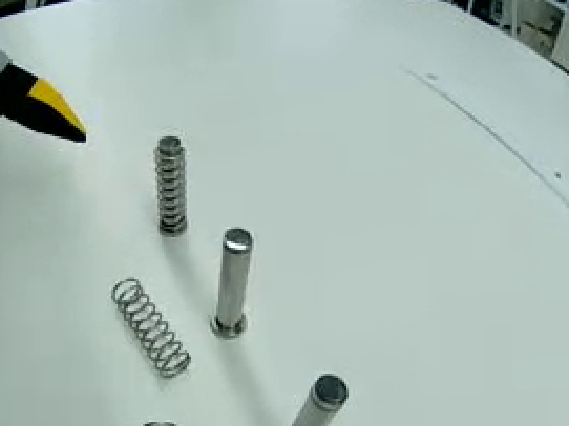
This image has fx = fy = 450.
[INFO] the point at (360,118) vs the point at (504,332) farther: The point at (360,118)
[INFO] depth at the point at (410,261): 27.0 cm
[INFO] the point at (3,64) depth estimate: 22.8 cm
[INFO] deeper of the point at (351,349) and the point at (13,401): The point at (351,349)
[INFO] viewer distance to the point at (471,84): 55.4 cm
